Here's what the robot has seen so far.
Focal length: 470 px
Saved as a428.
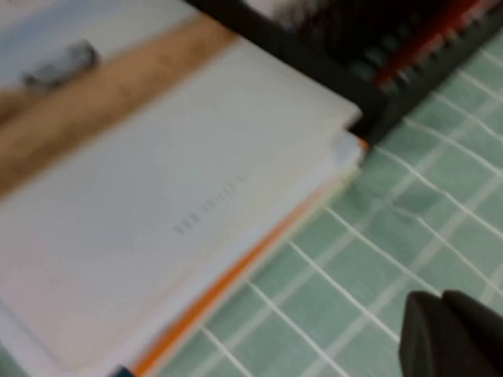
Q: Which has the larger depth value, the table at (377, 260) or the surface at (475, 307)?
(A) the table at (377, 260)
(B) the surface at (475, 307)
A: A
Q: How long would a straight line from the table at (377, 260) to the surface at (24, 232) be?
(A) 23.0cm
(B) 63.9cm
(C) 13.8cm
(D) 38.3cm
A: A
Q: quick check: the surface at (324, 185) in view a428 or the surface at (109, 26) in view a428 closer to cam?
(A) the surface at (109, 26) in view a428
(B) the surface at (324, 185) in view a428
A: B
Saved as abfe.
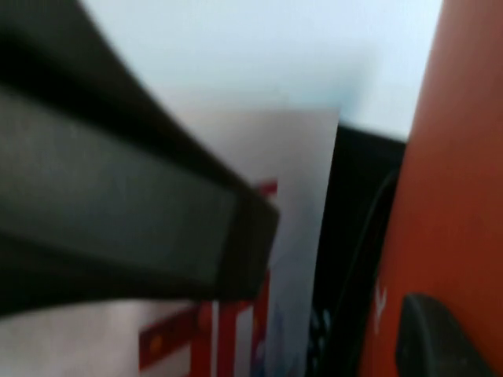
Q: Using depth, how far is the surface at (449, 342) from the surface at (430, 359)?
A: 0.8cm
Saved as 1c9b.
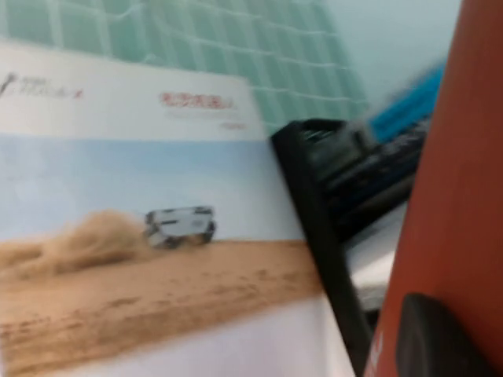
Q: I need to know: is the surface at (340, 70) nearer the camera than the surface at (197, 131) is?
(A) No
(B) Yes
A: A
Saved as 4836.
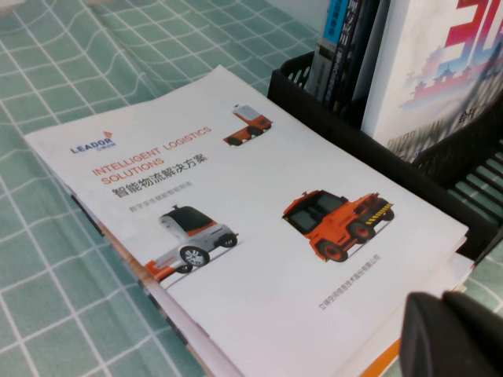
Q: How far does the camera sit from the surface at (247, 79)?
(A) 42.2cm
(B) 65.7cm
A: B
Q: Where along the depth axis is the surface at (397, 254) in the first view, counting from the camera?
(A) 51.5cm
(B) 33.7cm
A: B
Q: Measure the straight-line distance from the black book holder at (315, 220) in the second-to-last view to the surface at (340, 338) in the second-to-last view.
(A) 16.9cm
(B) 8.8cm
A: B
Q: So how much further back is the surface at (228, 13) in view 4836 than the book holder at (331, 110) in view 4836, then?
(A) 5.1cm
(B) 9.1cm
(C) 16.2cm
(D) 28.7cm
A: D
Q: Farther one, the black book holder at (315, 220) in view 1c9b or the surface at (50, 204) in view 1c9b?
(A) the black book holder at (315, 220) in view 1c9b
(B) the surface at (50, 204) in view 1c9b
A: A
